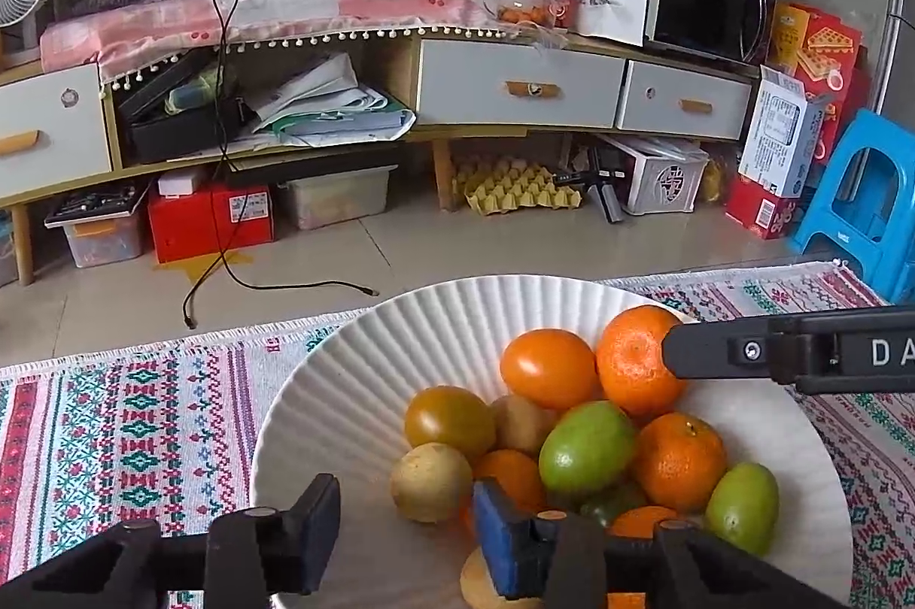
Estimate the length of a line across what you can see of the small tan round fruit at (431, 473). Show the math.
True span ≈ 2.5 cm
Edges: (431, 443), (431, 522)
Span in the image = 522 - 443 = 79 px
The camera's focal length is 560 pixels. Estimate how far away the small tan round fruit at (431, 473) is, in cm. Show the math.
Depth = focal length × true span / span in the image = 560 × 2.5 / 79 = 17.7 cm
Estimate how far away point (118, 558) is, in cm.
7.8
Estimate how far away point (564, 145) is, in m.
1.282
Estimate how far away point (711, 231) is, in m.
1.225
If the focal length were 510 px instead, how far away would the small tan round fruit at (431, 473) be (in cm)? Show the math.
Depth = focal length × true span / span in the image = 510 × 2.5 / 79 = 16.1 cm
